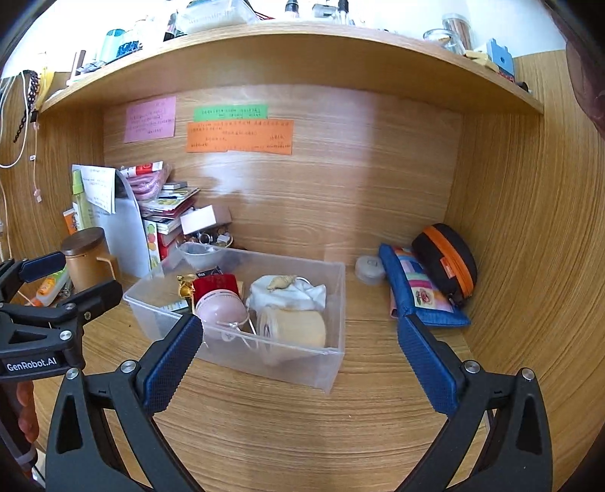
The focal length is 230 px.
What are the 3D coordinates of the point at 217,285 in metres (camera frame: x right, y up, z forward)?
(-0.115, -0.048, 0.311)

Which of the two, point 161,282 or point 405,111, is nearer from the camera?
point 161,282

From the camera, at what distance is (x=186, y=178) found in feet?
1.381

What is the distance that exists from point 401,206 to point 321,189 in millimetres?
158

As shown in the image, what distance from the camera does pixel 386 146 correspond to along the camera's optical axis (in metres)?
0.367

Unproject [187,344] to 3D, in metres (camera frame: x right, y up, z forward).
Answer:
(-0.049, -0.041, 0.088)

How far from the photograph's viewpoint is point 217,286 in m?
0.312

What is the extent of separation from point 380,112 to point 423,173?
0.139 meters

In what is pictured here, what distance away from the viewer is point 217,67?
9.69 inches

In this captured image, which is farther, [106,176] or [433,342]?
[106,176]

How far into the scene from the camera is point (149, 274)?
0.881ft

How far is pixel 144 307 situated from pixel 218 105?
14.15 inches

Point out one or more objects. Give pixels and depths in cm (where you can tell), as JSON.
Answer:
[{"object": "white round disc", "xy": [369, 267], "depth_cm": 42.7}, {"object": "blue pencil case", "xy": [420, 291], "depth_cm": 30.3}, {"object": "box", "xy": [333, 303]}, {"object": "black-and-orange pouch", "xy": [446, 261], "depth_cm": 29.7}]

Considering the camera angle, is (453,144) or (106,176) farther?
(453,144)

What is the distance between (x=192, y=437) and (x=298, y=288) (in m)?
0.220

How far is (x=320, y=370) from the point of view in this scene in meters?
0.207

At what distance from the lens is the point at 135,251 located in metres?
0.355

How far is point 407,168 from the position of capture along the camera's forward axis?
380mm
